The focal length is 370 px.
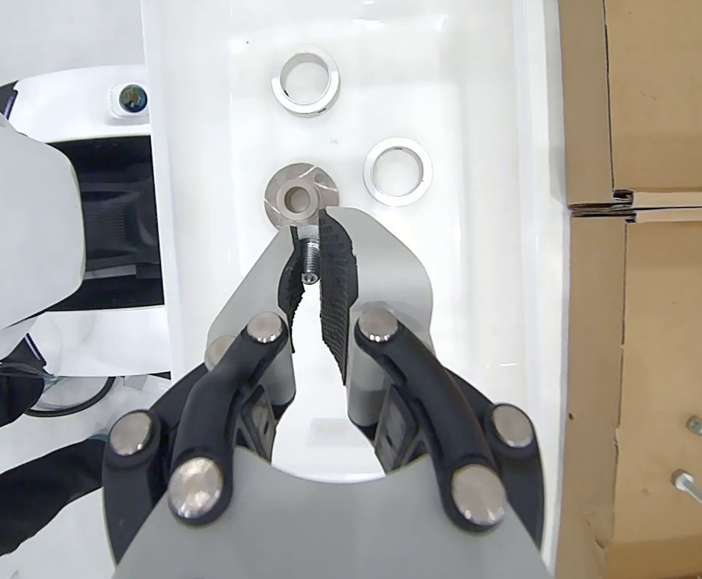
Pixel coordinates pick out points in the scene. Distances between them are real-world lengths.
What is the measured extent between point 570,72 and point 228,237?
27.4cm

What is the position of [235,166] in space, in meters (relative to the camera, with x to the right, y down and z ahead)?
(-0.092, -0.094, 0.277)

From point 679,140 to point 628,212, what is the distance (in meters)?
0.114

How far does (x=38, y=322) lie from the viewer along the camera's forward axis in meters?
0.652

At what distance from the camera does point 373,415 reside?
97mm

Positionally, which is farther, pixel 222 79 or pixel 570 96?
pixel 222 79

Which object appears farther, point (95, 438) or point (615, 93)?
point (95, 438)

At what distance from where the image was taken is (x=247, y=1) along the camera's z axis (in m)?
0.245

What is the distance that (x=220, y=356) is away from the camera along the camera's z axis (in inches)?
3.34

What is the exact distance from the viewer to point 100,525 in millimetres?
1159

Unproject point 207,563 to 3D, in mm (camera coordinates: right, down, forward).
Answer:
(-20, 38, 55)

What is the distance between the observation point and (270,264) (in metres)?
0.110

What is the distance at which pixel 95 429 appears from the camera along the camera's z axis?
1053 millimetres

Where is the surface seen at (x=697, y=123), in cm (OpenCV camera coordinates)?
(25.4, -11.9, 25.1)

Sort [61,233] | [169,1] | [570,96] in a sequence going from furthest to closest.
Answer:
[61,233] → [570,96] → [169,1]

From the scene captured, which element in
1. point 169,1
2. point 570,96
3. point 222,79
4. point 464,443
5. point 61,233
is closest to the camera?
point 464,443

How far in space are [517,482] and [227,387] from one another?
5.6 centimetres

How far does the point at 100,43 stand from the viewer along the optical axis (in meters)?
0.872

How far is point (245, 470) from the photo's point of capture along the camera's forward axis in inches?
2.57

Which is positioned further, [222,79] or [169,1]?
[222,79]

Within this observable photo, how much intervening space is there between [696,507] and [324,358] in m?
0.330

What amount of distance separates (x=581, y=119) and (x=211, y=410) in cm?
26.8

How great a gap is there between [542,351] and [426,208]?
0.465ft
